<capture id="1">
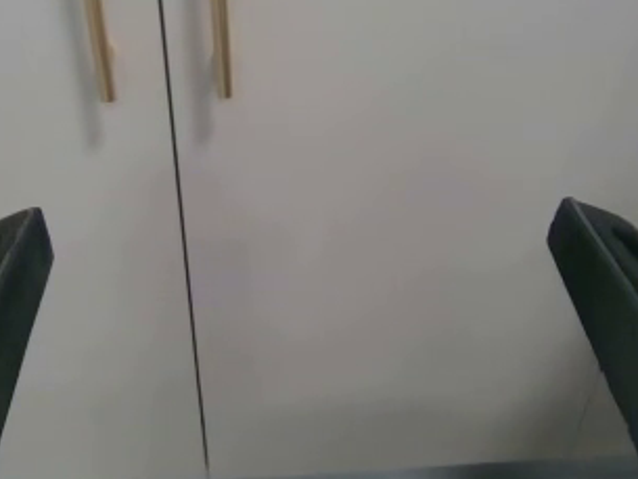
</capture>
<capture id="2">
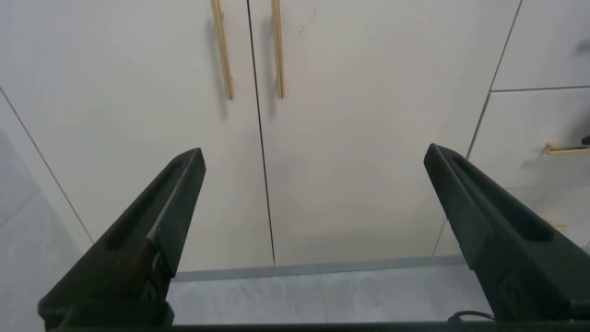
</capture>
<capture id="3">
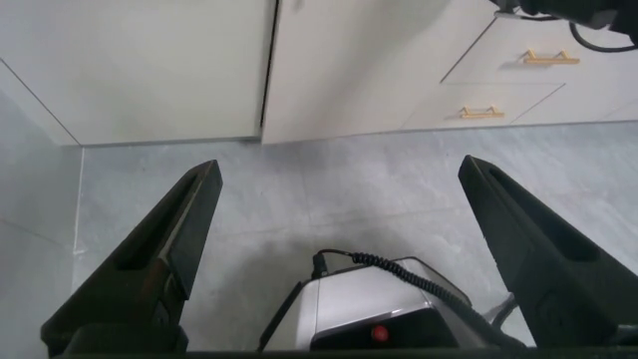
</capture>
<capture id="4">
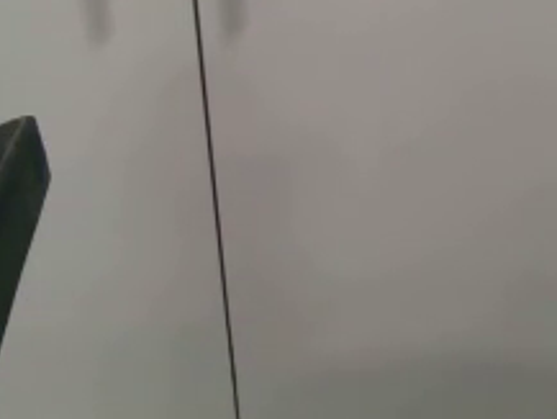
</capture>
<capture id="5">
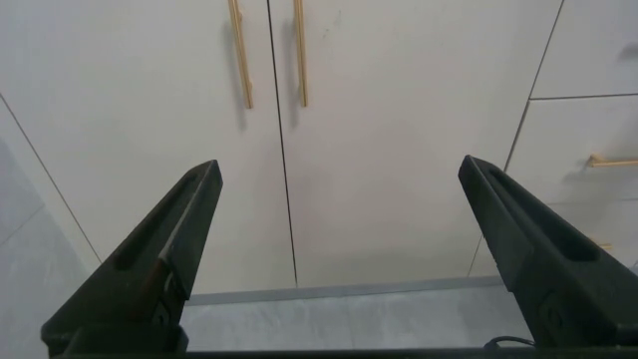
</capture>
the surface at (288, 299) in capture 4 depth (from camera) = 0.646m.
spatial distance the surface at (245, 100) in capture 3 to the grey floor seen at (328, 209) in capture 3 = 0.384m.
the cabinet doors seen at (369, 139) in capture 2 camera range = 0.556m.
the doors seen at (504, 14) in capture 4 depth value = 0.515m.
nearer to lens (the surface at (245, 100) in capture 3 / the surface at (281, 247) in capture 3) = The surface at (245, 100) in capture 3.
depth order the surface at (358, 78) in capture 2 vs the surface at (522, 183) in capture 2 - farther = The surface at (522, 183) in capture 2.
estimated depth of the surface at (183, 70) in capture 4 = 0.525m.
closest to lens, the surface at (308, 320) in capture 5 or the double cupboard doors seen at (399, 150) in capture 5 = The double cupboard doors seen at (399, 150) in capture 5.
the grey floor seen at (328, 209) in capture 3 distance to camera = 0.914m.
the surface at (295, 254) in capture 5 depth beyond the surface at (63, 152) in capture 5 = 0.167m.
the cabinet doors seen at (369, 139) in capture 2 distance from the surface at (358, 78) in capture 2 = 0.119m.
